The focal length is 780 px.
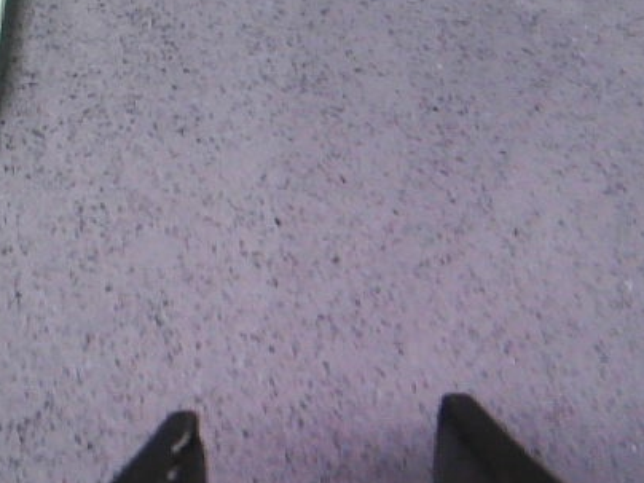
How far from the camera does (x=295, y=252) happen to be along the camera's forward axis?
293 millimetres

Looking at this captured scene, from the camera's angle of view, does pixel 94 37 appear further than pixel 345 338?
Yes

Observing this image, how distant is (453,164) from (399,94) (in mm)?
40

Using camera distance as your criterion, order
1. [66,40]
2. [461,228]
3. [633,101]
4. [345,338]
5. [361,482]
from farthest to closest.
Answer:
[633,101] > [66,40] > [461,228] > [345,338] > [361,482]

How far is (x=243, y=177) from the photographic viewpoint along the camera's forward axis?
0.306 meters

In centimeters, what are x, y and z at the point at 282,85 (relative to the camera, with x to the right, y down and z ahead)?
(-1.6, -6.6, 33.1)

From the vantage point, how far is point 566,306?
0.296 m

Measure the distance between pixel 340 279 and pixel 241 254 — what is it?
38 millimetres

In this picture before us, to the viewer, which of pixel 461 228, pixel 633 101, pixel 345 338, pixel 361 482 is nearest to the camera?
pixel 361 482

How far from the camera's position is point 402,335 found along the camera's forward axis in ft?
0.924

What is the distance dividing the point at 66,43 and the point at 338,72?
0.115 metres

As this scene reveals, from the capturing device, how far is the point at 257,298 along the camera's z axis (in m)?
0.282

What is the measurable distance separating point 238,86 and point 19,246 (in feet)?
0.359

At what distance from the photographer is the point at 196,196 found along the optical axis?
0.982 ft

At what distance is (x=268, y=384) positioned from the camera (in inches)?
10.49

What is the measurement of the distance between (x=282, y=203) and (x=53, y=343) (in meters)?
0.098

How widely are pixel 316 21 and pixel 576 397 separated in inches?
7.58

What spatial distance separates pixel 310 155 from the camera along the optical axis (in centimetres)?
31.5

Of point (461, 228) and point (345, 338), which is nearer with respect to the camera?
point (345, 338)

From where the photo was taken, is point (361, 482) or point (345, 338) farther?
point (345, 338)

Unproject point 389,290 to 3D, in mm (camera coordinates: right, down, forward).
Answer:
(25, 18, 290)

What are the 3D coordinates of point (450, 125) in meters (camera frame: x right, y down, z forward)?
(0.054, -0.049, 0.332)

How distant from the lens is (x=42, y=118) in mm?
308
